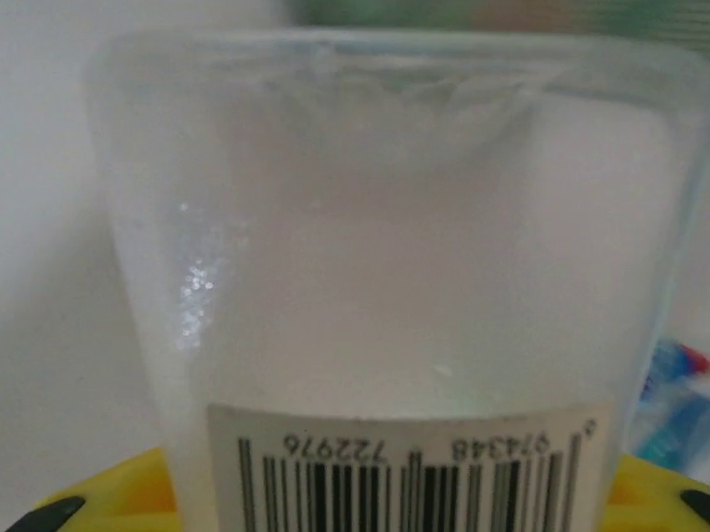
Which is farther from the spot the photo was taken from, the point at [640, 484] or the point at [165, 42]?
the point at [165, 42]
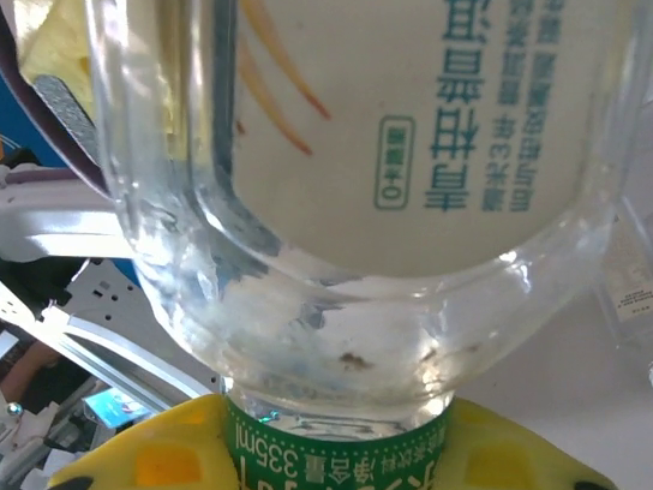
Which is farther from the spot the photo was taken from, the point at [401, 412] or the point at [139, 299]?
the point at [139, 299]
